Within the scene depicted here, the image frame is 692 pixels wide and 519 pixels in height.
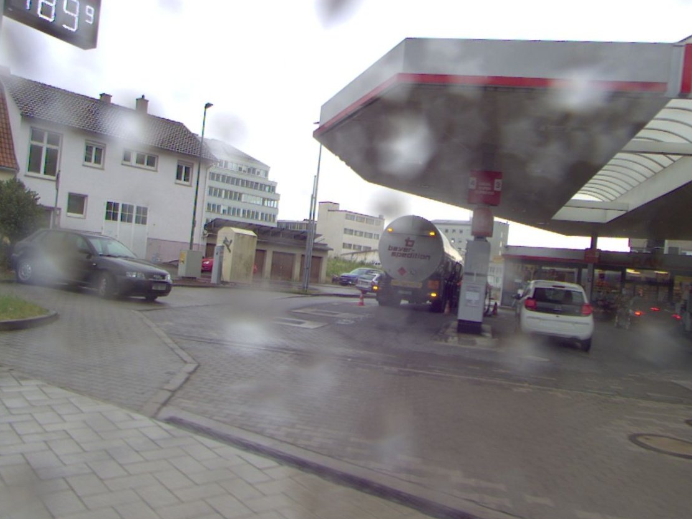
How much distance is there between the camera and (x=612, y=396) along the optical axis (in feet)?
28.2

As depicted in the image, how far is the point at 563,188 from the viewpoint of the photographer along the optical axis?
68.0 feet

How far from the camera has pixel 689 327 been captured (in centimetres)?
2494

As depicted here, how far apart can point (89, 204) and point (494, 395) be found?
32.1 metres

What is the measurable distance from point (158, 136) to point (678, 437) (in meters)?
37.4

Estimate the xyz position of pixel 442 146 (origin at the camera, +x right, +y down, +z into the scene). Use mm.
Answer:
(2561, -2864, 16258)

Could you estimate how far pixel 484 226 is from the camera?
15566mm

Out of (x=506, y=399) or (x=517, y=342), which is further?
(x=517, y=342)

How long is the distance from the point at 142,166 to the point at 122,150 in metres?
1.53

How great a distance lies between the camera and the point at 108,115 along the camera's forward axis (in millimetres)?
38099

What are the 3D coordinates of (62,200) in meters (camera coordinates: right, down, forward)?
(-15.63, -3.14, 33.82)

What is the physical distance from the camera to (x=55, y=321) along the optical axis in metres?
9.04

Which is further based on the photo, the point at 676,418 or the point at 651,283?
the point at 651,283

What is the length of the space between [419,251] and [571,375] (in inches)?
474

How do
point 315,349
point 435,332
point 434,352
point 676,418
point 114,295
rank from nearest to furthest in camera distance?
point 676,418 < point 315,349 < point 434,352 < point 114,295 < point 435,332

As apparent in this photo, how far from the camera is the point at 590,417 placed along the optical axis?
703cm

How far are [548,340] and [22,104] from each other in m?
30.0

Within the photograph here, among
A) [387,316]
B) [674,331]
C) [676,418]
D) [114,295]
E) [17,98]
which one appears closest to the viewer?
[676,418]

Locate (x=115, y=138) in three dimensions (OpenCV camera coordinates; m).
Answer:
(-13.24, -6.68, 35.22)

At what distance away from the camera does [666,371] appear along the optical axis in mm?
11935

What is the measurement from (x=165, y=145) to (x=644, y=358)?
3156 centimetres

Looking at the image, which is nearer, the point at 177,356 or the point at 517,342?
the point at 177,356

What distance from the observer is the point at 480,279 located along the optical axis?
13825 mm
